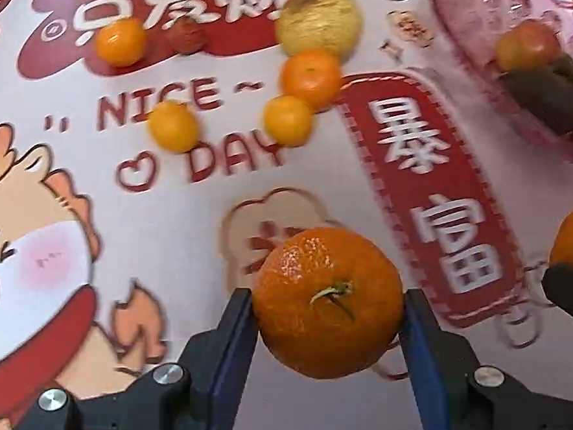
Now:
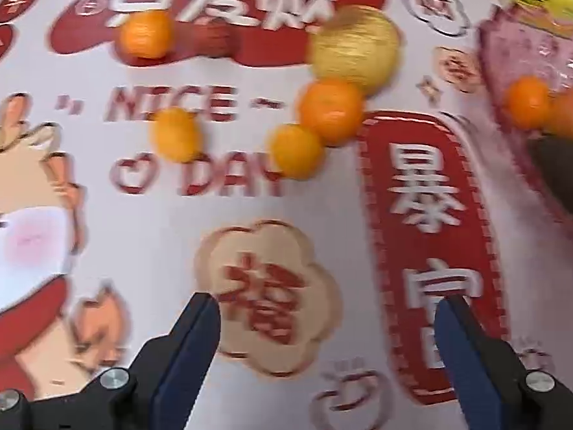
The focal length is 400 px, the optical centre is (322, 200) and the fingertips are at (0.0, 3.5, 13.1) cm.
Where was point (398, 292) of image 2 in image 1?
[411, 230]
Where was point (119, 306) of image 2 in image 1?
[153, 300]
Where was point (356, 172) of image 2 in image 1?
[346, 131]
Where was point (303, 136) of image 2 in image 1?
[295, 104]
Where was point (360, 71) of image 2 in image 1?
[332, 39]
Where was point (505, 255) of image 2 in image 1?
[496, 181]
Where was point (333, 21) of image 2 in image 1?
[293, 2]
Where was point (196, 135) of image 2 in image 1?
[191, 123]
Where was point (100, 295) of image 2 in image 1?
[131, 294]
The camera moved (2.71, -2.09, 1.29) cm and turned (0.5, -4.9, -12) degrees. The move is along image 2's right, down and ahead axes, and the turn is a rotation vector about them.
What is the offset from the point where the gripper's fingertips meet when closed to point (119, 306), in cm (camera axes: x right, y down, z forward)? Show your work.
Match in image 1: (153, 300)
Lens distortion: too large to triangulate
Depth by eye: about 19.9 cm
Right of the camera: about -11.4 cm
Down from the camera: about 6.0 cm
From the fingertips = (right, down, depth) - fingertips = (-11.4, 6.0, 19.9) - (0.0, 3.5, 13.1) = (-11.4, 2.5, 6.8) cm
Is that point where the fingertips would close? no
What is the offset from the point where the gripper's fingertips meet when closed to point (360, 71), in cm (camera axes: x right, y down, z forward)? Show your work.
Match in image 1: (332, 39)
Lens distortion: small
Corrected for the turn = (332, 39) rotated by (-0.5, 4.9, 12) degrees = (399, 51)
Disparity in x = 399 - 360 = 39 px
Pixels from centre = 399 - 322 = 77 px
Depth = (focal length * move right - pixels from centre * move ahead) / disparity = (400 * 2.71 - 77 * 1.29) / 39 = (1084 - 99.33) / 39 = 984.67 / 39 = 25.2 cm
Right of the camera: about 2.5 cm
Down from the camera: about -8.4 cm
From the fingertips = (right, down, depth) - fingertips = (2.5, -8.4, 25.2) - (0.0, 3.5, 13.1) = (2.5, -11.9, 12.1) cm
Is that point where the fingertips would close? no
